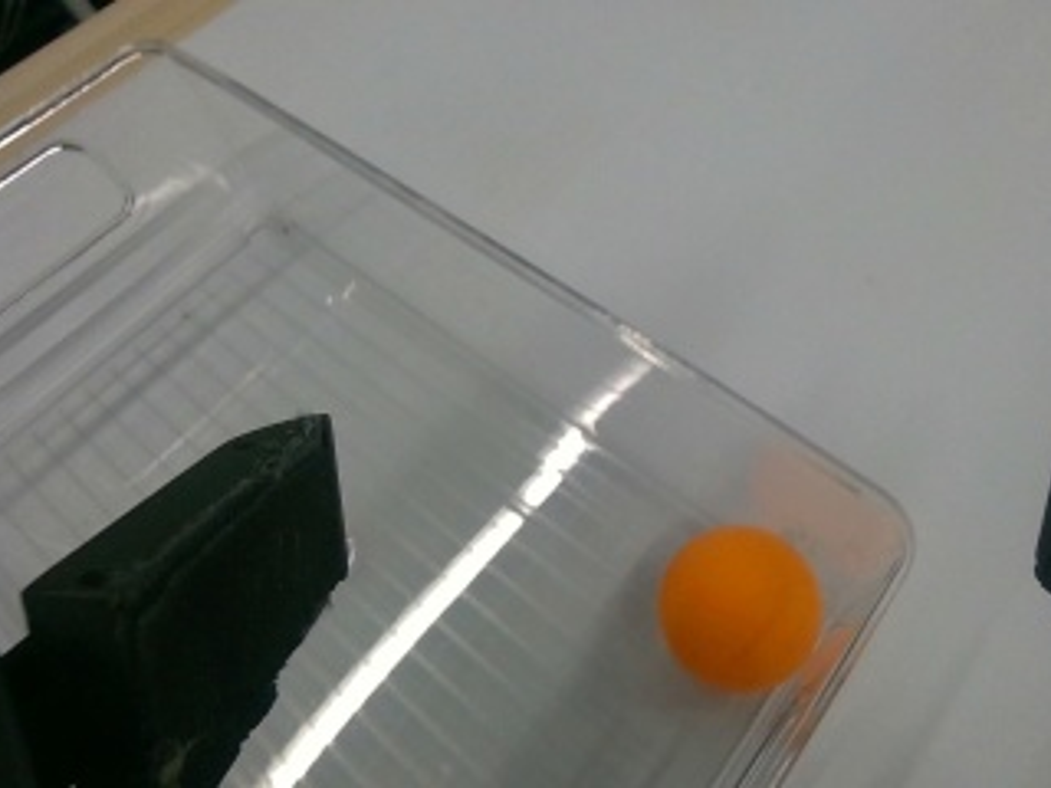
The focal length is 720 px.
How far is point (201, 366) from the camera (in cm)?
25.2
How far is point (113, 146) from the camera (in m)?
0.229
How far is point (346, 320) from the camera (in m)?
0.257
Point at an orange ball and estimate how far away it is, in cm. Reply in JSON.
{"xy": [740, 589], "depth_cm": 18.1}
